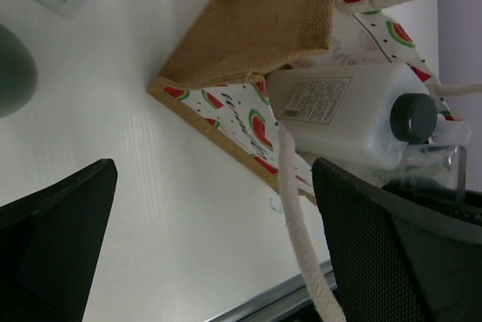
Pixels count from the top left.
lateral gap from the jaws to the white bottle at (359,114) = right 4.3 inches
the white bottle at (359,114) forward separation from the fingertips along the gripper's axis = 3.4 inches
forward gap from fingertips along the gripper's axis to the bag at (272,18) = 6.1 inches
left/right shift for the bag at (272,18) = right 1.9 inches
